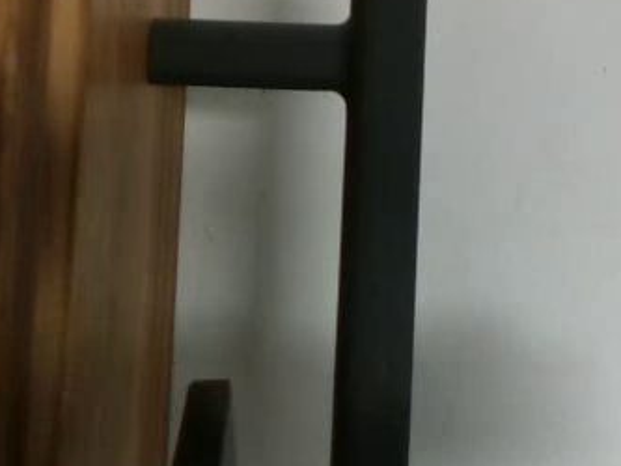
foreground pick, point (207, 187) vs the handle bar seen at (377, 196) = handle bar seen at (377, 196)
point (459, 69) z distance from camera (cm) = 27.9
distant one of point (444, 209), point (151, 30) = point (444, 209)
